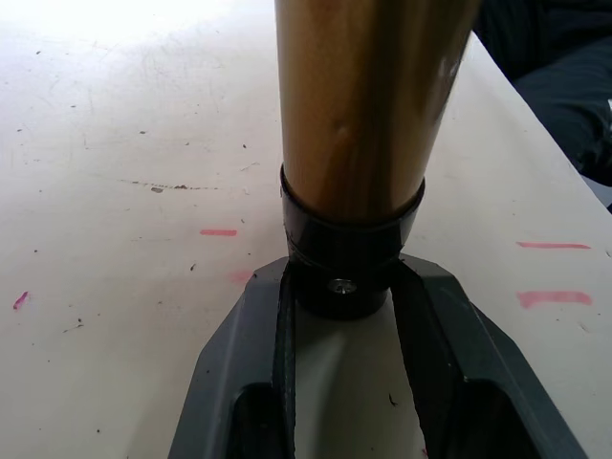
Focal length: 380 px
nearer item, pixel (377, 398) vs pixel (221, 49) ... pixel (377, 398)
nearer item, pixel (128, 258) vs pixel (314, 243) ... pixel (314, 243)
nearer item, pixel (458, 360) vs pixel (531, 321) ... pixel (458, 360)
pixel (285, 116) depth estimate ... 63mm
